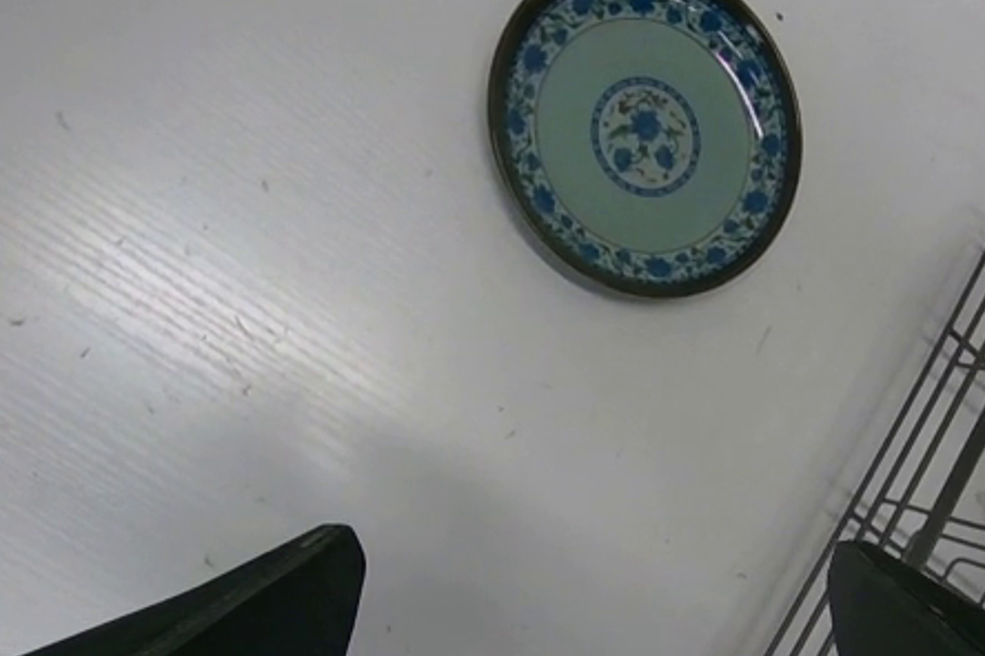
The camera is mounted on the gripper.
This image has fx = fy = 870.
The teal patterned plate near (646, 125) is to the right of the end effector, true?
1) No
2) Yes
2
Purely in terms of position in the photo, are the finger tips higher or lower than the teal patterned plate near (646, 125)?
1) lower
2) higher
1
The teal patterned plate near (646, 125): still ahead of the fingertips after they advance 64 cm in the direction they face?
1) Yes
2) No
2
